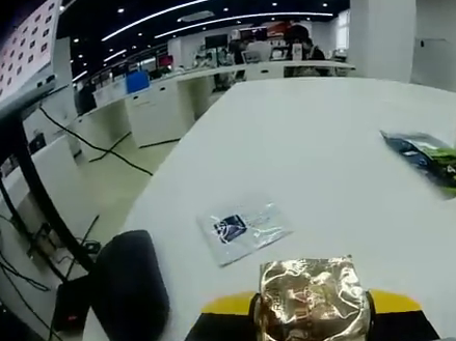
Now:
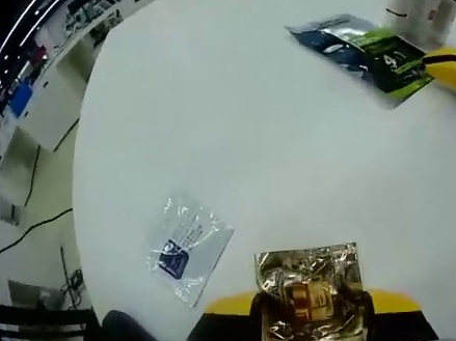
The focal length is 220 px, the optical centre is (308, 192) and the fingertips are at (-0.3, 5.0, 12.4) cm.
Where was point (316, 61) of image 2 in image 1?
[395, 159]
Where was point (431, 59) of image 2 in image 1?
out of view
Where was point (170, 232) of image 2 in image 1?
[240, 212]
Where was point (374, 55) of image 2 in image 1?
[440, 164]
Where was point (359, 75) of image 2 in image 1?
[424, 172]
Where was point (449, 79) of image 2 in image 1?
out of view
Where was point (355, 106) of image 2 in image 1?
[416, 190]
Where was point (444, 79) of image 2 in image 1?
out of view
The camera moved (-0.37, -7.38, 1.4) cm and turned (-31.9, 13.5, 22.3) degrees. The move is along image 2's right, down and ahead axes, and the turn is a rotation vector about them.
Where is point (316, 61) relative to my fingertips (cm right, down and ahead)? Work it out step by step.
Same point in image 1: (395, 159)
Lens distortion: too large to triangulate
Estimated depth ≈ 18.8 cm
Right of the camera ≈ 0.8 cm
Down from the camera ≈ -12.9 cm
Offset = (right, down, depth) - fingertips = (0.8, -12.9, 18.8) - (-0.3, 5.0, 12.4) = (1.1, -17.9, 6.4) cm
Would closing now pinch that exact spot? no
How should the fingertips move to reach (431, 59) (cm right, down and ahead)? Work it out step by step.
Same point in image 1: out of view, so can't triangulate
Estimated depth ≈ 15.8 cm
Right of the camera ≈ 11.8 cm
Down from the camera ≈ -12.8 cm
Offset = (right, down, depth) - fingertips = (11.8, -12.8, 15.8) - (-0.3, 5.0, 12.4) = (12.1, -17.8, 3.4) cm
Would closing now pinch that exact spot? no
